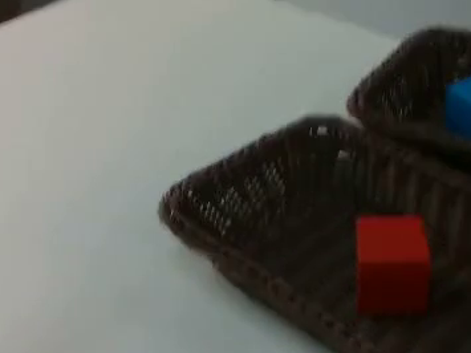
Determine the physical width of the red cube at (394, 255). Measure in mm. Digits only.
49
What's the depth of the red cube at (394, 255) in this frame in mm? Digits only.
545
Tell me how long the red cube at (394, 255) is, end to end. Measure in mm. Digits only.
70
